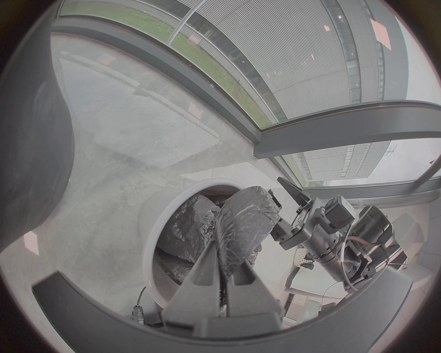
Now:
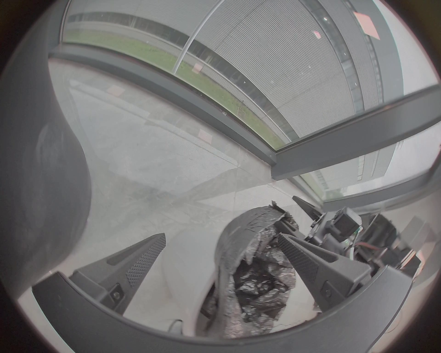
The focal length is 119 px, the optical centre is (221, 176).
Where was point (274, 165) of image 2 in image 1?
[257, 143]
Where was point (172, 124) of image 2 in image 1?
[157, 91]
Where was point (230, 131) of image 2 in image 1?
[216, 103]
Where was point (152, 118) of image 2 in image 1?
[138, 84]
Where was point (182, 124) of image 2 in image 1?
[167, 91]
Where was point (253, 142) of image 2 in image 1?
[238, 117]
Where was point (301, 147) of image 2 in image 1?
[286, 129]
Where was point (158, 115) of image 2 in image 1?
[144, 81]
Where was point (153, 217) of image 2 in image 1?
[131, 178]
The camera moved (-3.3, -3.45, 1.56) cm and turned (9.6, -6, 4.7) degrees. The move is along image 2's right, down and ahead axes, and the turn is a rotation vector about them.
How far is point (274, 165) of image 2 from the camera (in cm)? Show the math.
In image 1: (257, 143)
Lens distortion: small
Without the rotation = (257, 143) rotated by (-9.6, 6, -4.7) degrees = (268, 160)
Parallax in x = 268 − 274 = -6 px, too small to triangulate
Depth ≈ 65.2 cm
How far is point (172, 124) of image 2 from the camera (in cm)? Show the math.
In image 1: (157, 91)
Lens distortion: too large to triangulate
Depth ≈ 36.5 cm
